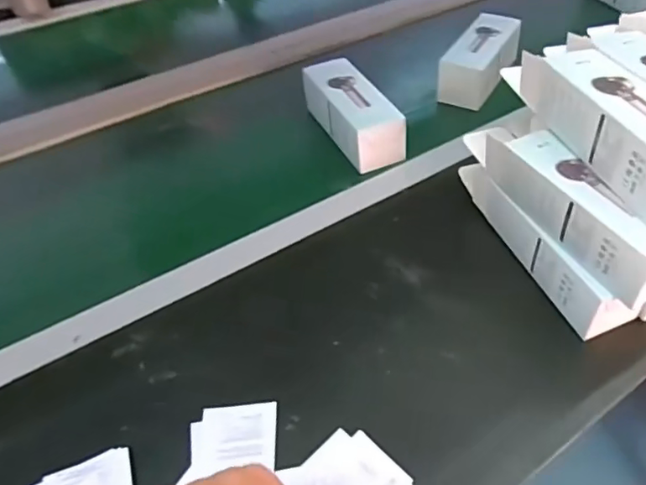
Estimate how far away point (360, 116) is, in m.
0.659
